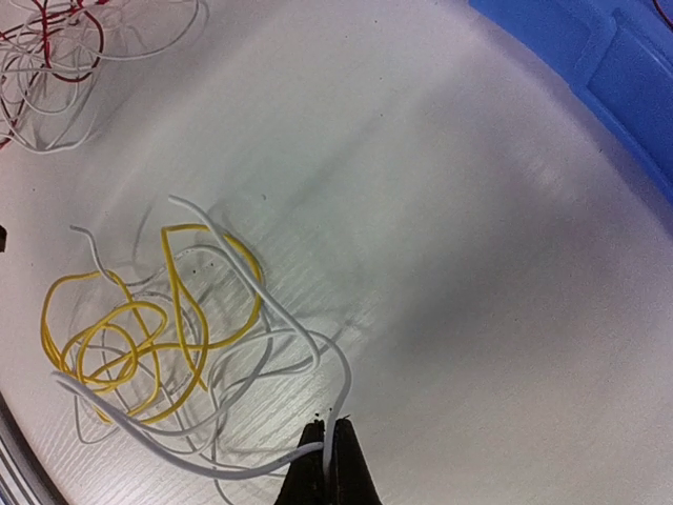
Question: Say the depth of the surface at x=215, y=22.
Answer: The depth is 13.4 cm.

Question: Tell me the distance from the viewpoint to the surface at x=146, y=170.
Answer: Around 13.6 cm.

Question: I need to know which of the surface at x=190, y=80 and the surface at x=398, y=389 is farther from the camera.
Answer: My answer is the surface at x=190, y=80.

